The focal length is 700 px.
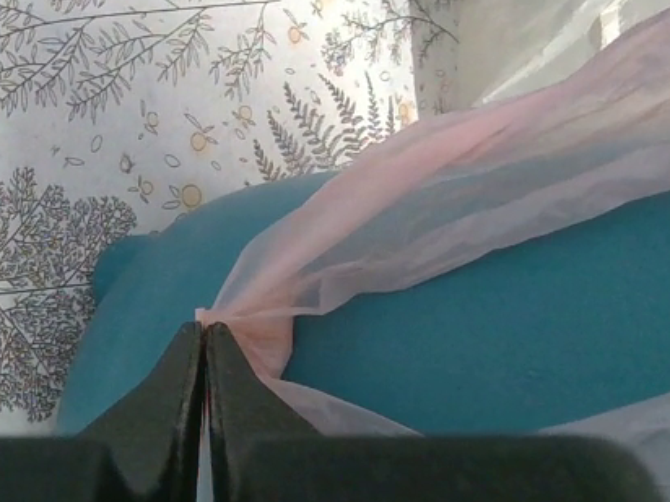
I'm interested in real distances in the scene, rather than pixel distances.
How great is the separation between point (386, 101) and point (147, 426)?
0.355m

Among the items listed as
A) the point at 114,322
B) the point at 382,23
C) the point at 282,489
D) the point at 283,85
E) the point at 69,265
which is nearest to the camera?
the point at 282,489

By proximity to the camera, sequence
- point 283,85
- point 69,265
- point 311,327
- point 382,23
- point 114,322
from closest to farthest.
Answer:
point 311,327
point 114,322
point 69,265
point 283,85
point 382,23

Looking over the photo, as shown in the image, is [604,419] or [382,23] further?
[382,23]

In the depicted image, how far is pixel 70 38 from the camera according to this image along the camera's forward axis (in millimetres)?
246

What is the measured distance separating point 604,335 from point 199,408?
3.17 inches

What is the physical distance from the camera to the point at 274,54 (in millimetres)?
339

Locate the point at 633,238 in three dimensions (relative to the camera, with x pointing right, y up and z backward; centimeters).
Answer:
(5.7, 0.3, -14.8)

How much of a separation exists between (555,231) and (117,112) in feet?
0.586

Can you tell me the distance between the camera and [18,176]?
0.756 ft

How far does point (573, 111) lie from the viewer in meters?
0.163

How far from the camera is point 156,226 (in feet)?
0.926

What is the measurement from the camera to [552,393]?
0.140m

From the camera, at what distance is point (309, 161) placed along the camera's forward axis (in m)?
0.364

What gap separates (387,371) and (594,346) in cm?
3.9

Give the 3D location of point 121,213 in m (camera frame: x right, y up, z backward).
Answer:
(-0.085, 0.015, -0.267)

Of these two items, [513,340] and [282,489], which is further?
[513,340]

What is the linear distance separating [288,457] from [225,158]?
0.288 metres

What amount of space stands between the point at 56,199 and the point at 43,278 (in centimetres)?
3.0

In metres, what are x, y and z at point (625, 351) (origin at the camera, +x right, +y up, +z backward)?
(0.053, -0.019, -0.141)

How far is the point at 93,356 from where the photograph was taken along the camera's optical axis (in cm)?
22.3

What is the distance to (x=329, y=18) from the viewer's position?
0.374m

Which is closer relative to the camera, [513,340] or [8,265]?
[513,340]
